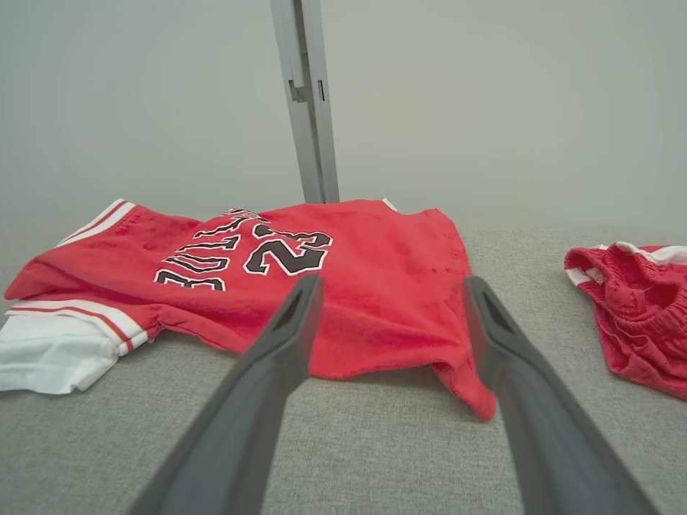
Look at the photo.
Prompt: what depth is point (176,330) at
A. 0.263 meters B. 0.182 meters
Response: A. 0.263 meters

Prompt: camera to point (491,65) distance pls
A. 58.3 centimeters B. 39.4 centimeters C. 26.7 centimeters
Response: A. 58.3 centimeters

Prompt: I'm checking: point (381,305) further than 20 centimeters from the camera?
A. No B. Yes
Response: B. Yes

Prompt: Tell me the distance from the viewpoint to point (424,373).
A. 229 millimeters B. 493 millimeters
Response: A. 229 millimeters

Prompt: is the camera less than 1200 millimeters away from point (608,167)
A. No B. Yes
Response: B. Yes

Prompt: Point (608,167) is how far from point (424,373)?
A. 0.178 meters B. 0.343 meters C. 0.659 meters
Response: C. 0.659 meters

